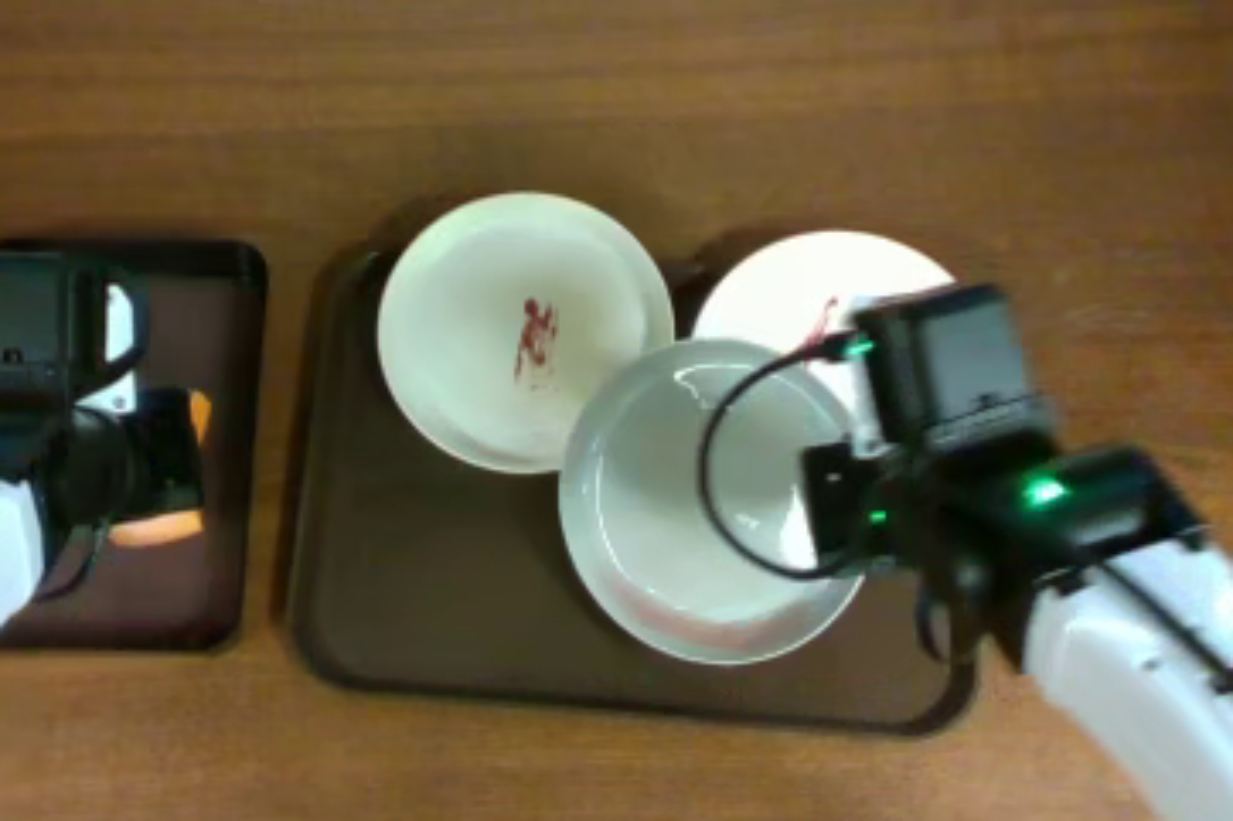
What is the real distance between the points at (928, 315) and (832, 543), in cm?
16.5
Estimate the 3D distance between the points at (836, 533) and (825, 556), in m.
0.012
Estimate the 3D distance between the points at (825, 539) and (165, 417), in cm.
33.6
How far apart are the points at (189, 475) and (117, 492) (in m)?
0.045
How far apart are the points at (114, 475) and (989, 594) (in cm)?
40.5
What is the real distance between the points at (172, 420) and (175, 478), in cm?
3.0
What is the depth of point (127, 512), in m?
0.800
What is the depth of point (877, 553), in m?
0.744
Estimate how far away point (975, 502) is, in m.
0.572
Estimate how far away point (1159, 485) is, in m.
0.564
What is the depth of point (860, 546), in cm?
74.4
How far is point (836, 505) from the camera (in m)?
0.743
